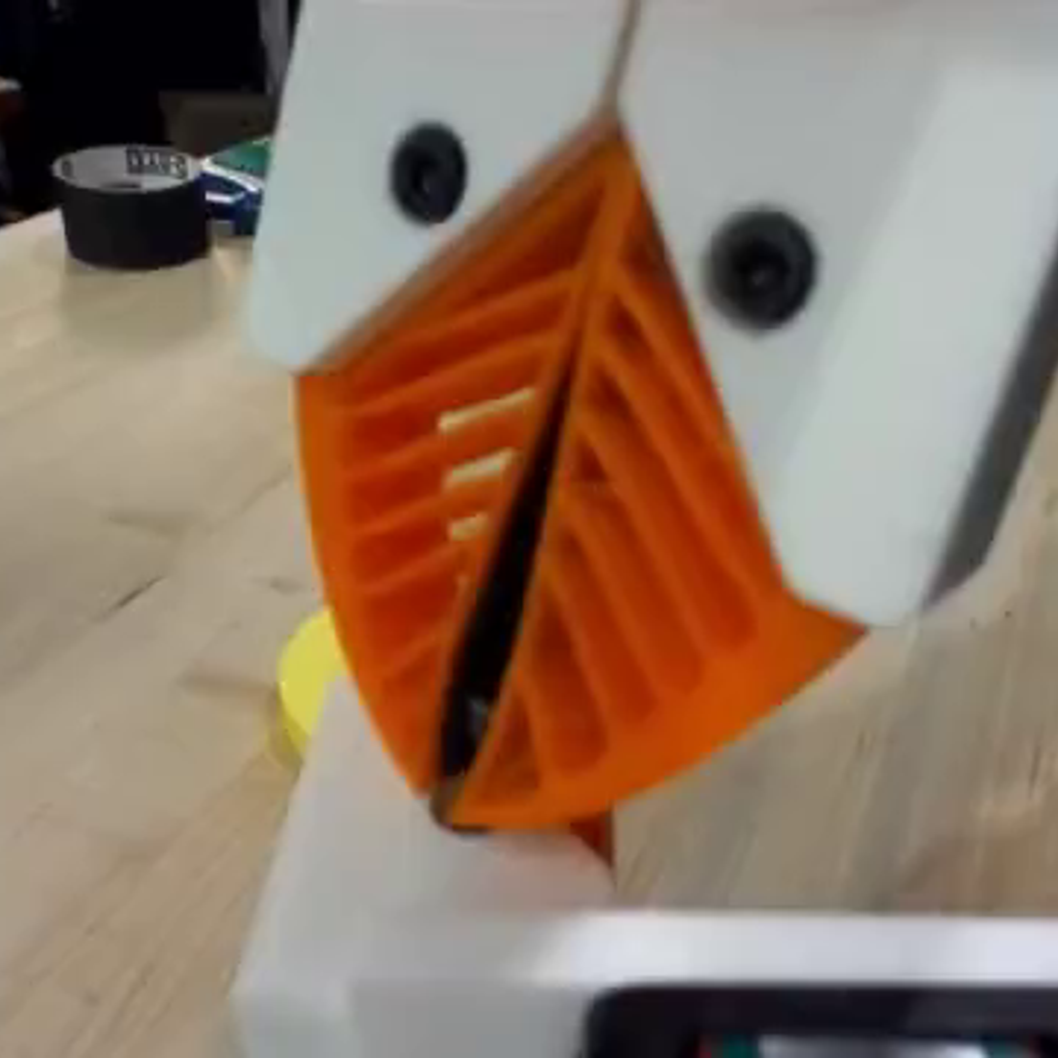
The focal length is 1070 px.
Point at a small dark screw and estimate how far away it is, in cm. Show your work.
Position in the image: (430, 157)
Edges: (429, 124), (429, 224)
Apparent span = 224 − 124 = 100 px
Real span ≈ 1.2 cm
Distance from the camera = focal length × real span / apparent span = 1070 × 1.2 / 100 = 12.8 cm
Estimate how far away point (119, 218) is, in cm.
62.9
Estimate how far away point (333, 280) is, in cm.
14.1
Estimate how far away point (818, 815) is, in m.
0.37
